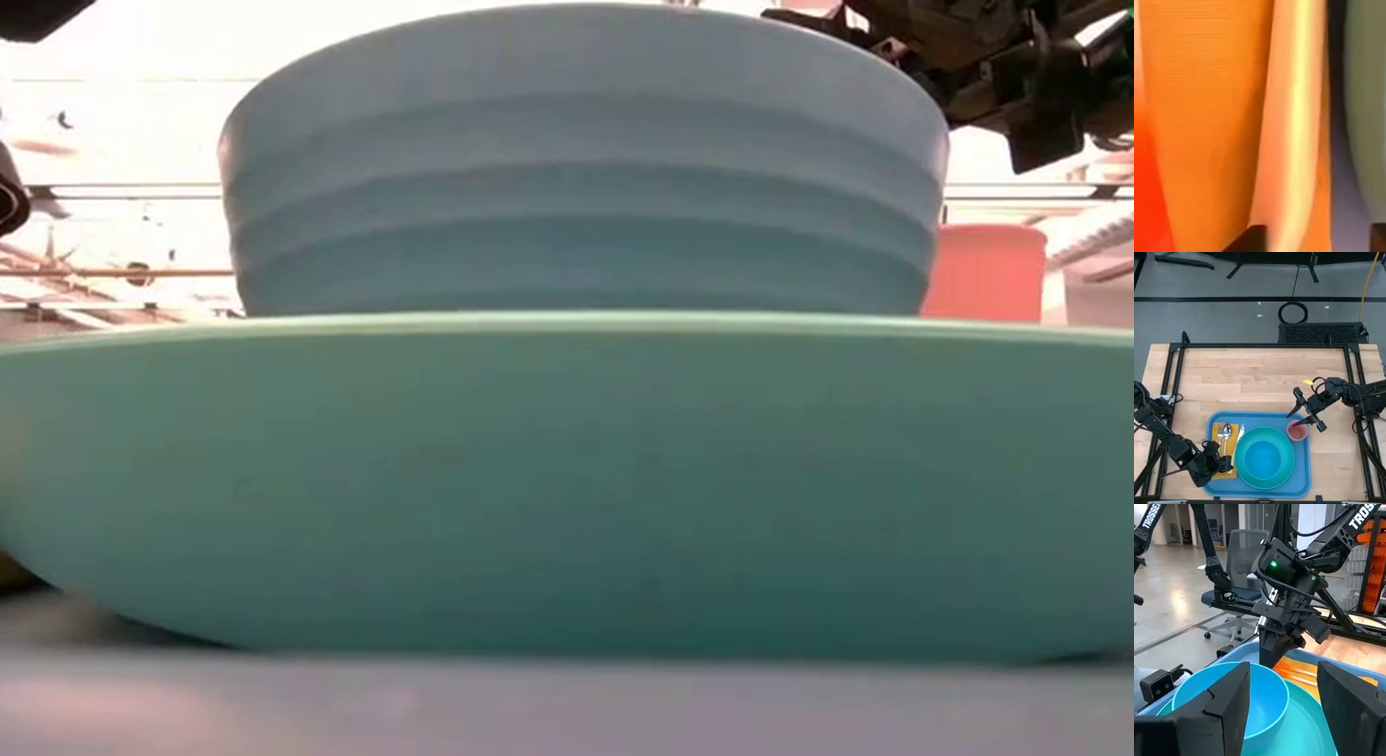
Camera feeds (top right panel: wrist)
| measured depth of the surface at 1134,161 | 0.102 meters |
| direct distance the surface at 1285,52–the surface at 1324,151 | 0.040 meters |
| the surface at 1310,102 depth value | 0.115 meters |
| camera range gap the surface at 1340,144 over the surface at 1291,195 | 0.033 meters |
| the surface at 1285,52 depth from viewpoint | 0.111 meters |
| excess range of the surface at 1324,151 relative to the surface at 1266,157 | 0.023 meters |
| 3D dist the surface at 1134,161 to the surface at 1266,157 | 0.033 meters |
